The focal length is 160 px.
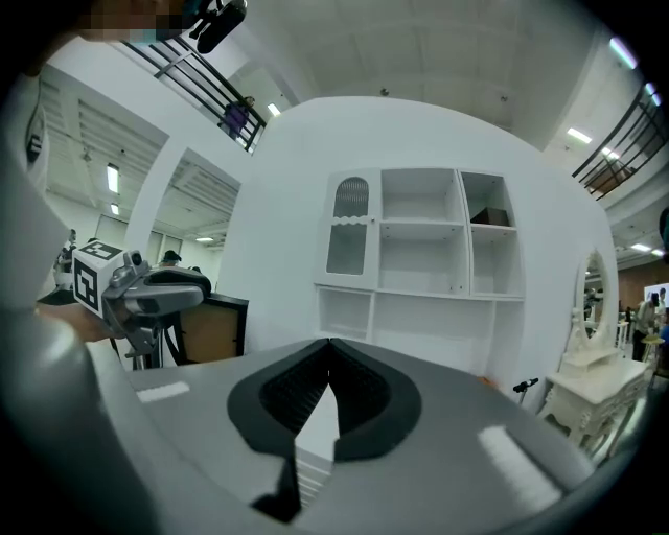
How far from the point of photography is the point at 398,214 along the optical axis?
0.941m

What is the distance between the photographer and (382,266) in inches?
36.64

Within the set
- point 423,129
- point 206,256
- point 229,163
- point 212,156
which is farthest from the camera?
point 206,256

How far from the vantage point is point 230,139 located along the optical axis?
1.355 meters

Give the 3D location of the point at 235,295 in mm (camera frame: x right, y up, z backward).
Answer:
(-939, -296, -1359)

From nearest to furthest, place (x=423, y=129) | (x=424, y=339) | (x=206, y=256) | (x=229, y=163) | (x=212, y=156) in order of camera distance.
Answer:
1. (x=424, y=339)
2. (x=423, y=129)
3. (x=212, y=156)
4. (x=229, y=163)
5. (x=206, y=256)

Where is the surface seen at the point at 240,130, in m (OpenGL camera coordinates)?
(-1.328, 1.921, -1.659)

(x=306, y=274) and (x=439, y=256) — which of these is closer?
(x=439, y=256)

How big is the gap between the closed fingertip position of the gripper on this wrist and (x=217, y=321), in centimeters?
17.9

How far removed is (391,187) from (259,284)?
1235 millimetres

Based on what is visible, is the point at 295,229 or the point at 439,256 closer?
the point at 439,256

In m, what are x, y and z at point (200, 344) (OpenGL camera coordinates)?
(-0.204, -0.122, -0.183)

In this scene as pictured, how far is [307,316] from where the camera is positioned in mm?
1048

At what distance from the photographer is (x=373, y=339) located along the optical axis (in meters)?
0.866

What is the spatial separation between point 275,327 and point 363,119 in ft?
6.615

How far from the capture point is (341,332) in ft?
3.060

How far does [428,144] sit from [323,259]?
118.1 centimetres

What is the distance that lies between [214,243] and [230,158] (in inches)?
168.16

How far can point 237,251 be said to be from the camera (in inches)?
57.35

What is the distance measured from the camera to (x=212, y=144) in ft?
3.929

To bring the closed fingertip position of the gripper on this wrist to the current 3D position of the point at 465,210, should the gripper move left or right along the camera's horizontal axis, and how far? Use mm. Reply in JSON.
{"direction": "right", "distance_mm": 623}

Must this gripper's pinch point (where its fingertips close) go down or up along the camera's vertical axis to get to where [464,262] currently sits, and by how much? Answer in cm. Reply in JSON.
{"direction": "up", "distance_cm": 6.0}

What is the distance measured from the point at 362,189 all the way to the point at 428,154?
685 mm

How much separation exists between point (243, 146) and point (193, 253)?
4866mm

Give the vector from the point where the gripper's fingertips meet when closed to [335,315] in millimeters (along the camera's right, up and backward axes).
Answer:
(14, -267, -862)

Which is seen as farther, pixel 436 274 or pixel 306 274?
pixel 306 274

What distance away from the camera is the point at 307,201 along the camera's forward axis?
1215 mm
